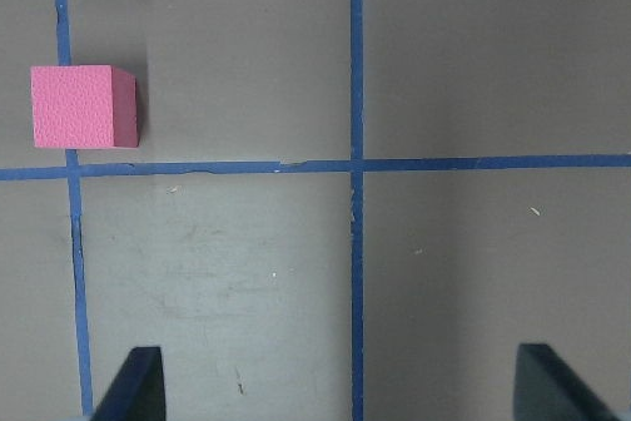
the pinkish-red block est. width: 0.077 m
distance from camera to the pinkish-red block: 0.431 m
